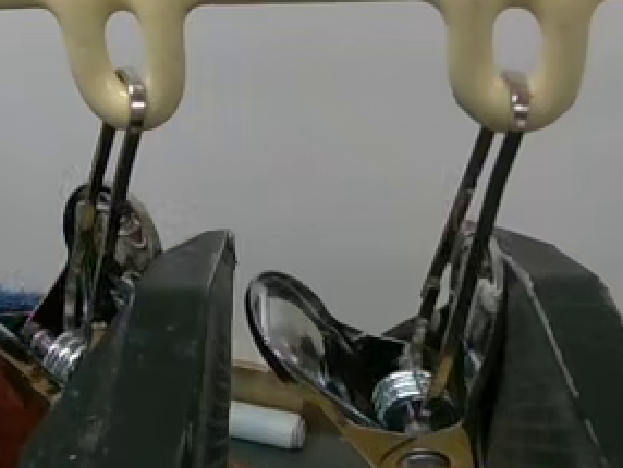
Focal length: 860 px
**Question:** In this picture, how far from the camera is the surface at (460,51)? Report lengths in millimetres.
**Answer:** 92 millimetres

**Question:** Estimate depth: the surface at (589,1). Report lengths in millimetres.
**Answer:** 89 millimetres

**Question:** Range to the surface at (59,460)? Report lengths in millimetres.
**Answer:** 65 millimetres

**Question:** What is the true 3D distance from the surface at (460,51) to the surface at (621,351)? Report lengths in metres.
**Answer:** 0.036 metres

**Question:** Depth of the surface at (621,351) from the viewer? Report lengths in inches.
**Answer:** 3.0 inches

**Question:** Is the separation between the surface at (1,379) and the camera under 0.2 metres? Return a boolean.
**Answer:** true

